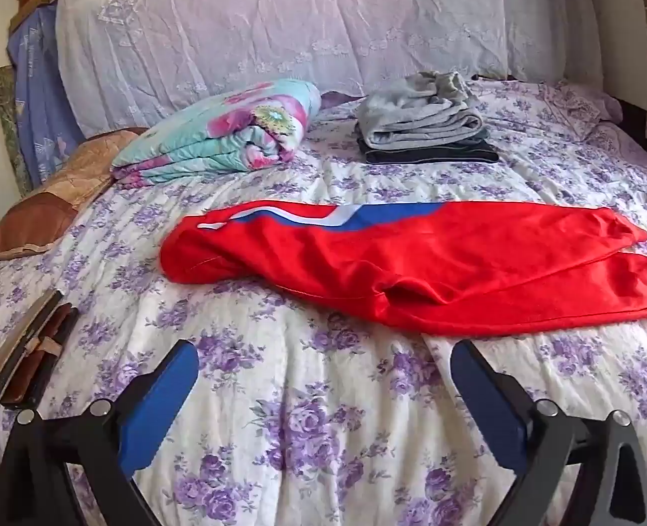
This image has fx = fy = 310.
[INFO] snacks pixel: No snacks in this image.
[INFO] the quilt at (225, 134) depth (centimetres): 53
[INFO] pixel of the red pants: (426, 259)
